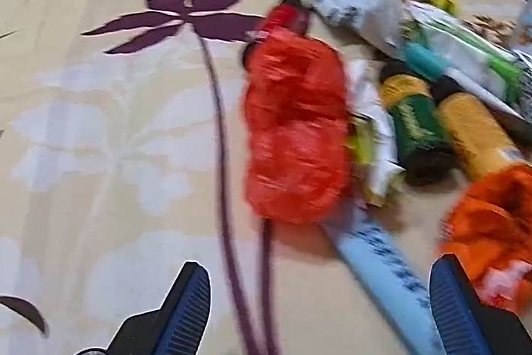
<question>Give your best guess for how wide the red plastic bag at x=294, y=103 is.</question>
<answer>Maybe 4.2 centimetres.</answer>
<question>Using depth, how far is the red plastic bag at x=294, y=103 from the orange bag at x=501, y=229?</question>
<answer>Looks like 8.8 centimetres.</answer>
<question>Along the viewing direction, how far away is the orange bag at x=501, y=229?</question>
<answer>Approximately 13.9 centimetres.</answer>
